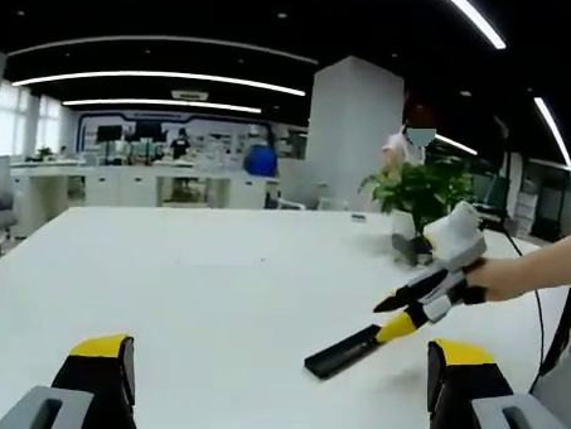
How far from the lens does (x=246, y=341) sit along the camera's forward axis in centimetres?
35.3

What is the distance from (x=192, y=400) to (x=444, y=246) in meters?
0.346

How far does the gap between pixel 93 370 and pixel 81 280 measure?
1.589 feet

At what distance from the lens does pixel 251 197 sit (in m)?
2.567

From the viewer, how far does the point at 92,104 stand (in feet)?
11.914

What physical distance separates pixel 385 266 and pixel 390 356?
367 millimetres

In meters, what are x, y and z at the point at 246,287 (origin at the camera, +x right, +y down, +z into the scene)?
(-0.077, 0.144, 0.512)

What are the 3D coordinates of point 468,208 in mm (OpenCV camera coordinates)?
(231, -5, 281)

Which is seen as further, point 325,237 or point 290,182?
point 290,182

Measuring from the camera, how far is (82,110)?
365.3 centimetres

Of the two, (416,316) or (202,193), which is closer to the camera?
(416,316)

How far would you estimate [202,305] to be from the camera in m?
0.424

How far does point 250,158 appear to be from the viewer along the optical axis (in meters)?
2.906

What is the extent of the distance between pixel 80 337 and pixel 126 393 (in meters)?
0.332

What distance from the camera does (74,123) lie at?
12.018ft

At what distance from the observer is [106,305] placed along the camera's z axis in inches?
14.09

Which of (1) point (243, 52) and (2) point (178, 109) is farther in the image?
(2) point (178, 109)
